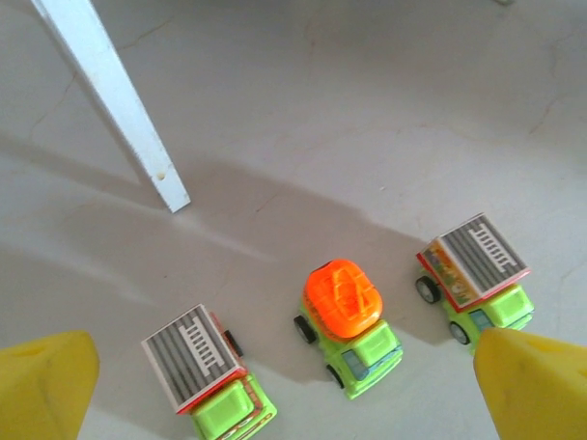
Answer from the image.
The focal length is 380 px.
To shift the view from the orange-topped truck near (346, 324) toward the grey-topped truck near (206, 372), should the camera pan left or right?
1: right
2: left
2
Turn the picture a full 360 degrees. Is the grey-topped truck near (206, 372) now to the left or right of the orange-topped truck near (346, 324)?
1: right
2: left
2
